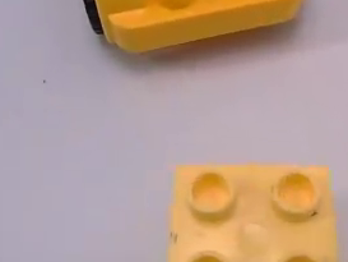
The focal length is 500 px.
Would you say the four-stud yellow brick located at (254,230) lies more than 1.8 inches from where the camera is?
Yes

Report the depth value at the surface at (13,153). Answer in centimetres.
13.1 centimetres

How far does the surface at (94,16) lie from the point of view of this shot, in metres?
0.135 metres

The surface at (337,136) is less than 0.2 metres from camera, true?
Yes

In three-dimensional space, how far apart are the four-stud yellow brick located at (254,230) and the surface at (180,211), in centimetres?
1.5 centimetres

